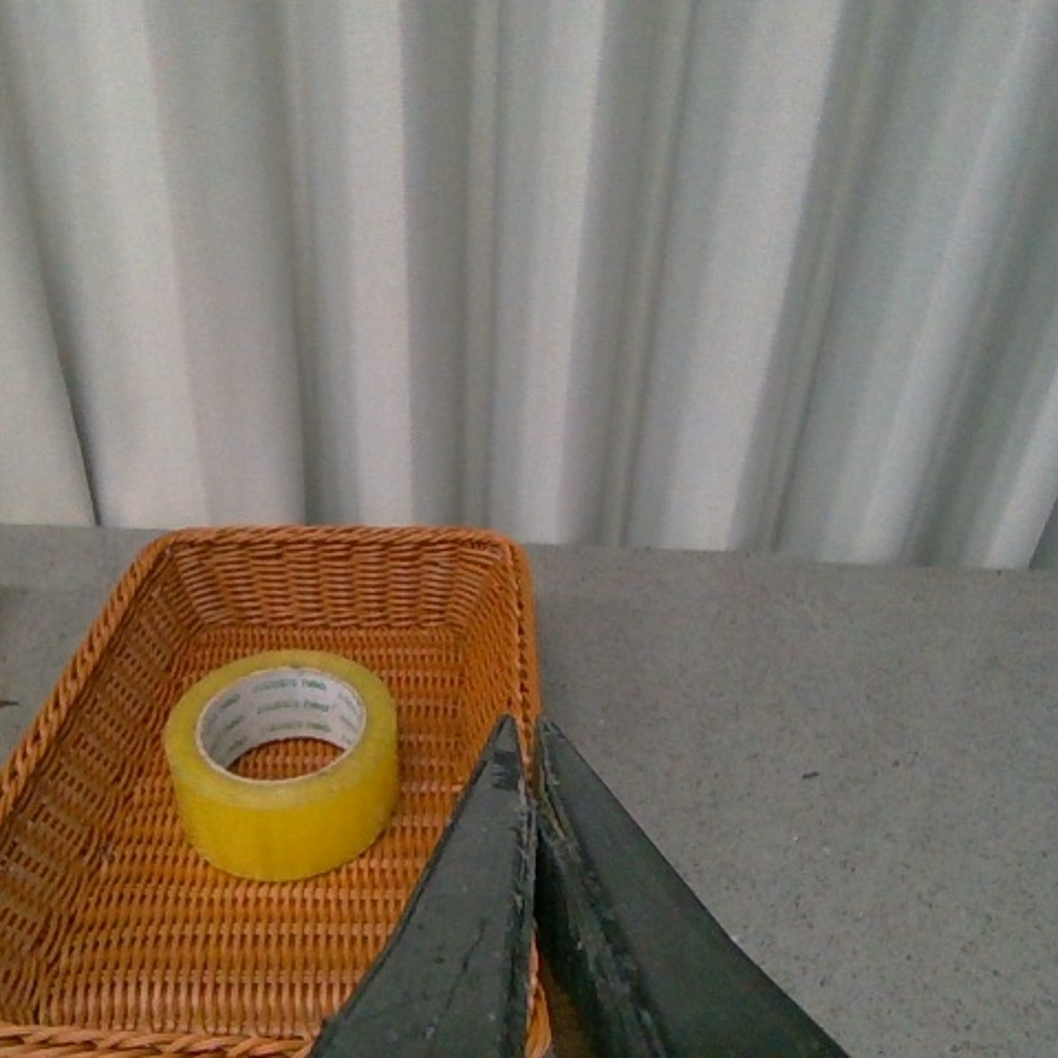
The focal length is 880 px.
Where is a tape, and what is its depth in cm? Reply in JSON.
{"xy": [258, 827], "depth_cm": 38.3}
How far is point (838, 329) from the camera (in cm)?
63.3
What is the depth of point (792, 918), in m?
0.400
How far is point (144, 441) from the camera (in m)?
0.687
